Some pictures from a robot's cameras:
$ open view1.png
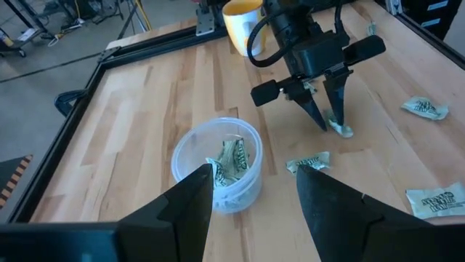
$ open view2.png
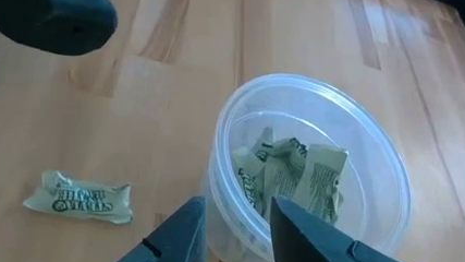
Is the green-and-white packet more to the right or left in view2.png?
left
